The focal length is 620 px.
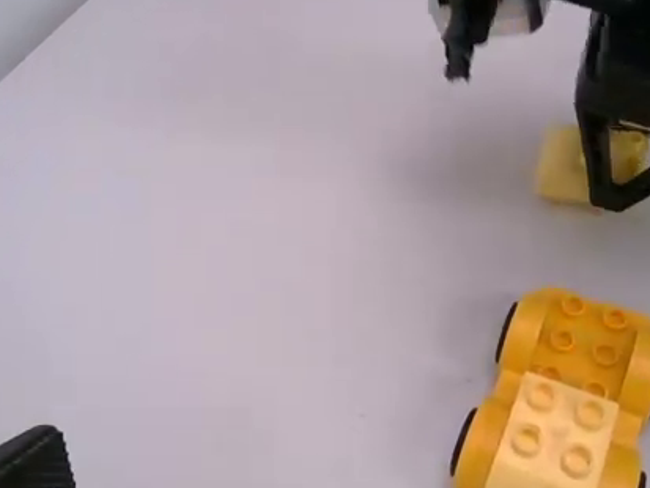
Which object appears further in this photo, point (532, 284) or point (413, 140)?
point (413, 140)

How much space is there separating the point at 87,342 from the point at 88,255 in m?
0.054

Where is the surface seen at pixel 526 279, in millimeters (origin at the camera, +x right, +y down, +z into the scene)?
(90, 16, 271)

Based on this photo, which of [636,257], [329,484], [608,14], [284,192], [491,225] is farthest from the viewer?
[284,192]

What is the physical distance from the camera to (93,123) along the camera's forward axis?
40.1cm

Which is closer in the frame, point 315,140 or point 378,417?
point 378,417

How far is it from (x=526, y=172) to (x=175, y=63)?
0.821 ft

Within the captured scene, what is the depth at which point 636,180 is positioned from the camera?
0.835ft

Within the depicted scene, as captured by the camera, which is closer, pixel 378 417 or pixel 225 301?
pixel 378 417

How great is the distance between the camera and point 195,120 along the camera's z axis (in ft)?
1.258

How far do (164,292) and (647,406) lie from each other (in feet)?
0.718

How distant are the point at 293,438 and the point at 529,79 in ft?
0.781

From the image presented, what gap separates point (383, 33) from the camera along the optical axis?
398 millimetres

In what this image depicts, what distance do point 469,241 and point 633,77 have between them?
119 millimetres

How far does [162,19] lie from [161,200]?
0.184 metres

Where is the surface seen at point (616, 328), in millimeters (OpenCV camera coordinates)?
(109, 32, 223)

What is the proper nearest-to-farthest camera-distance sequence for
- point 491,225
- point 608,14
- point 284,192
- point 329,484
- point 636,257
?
point 608,14
point 329,484
point 636,257
point 491,225
point 284,192

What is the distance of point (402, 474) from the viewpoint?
23.3 centimetres

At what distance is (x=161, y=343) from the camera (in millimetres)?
291

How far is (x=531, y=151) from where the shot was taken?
1.031 ft

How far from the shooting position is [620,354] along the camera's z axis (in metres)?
0.218

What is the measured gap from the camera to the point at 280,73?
395mm

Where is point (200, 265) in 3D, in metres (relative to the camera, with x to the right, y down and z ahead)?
(-0.062, 0.011, 0.314)
